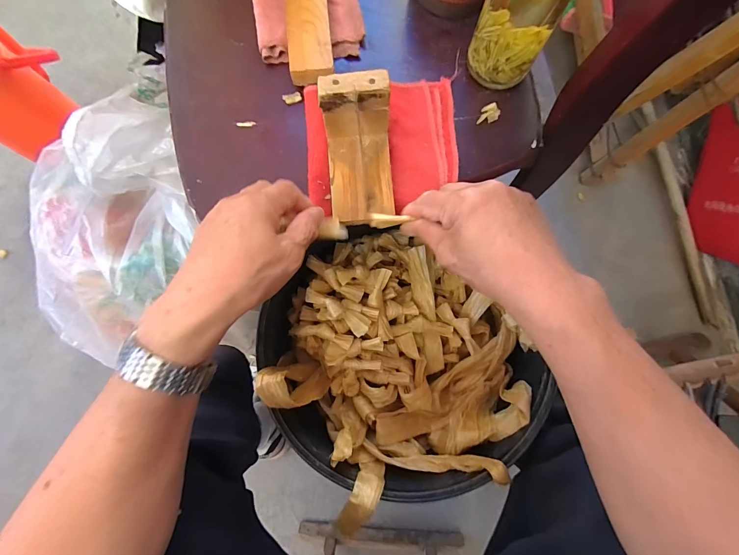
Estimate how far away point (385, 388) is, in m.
0.347
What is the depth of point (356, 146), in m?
0.293
